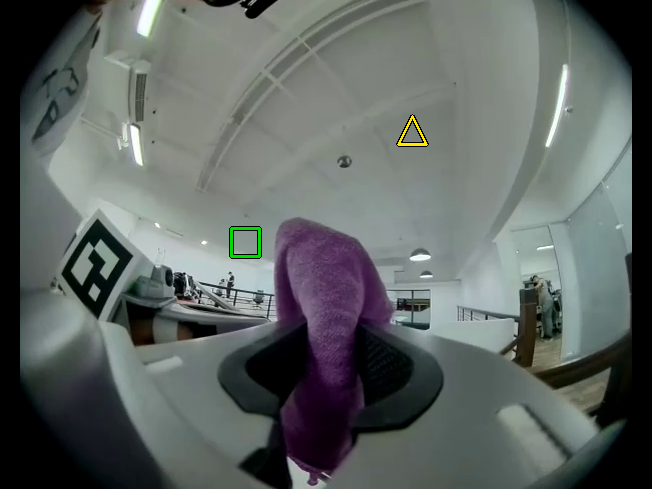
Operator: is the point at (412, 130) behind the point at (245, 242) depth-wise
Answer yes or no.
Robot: no
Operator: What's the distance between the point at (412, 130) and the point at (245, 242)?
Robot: 5.02 metres
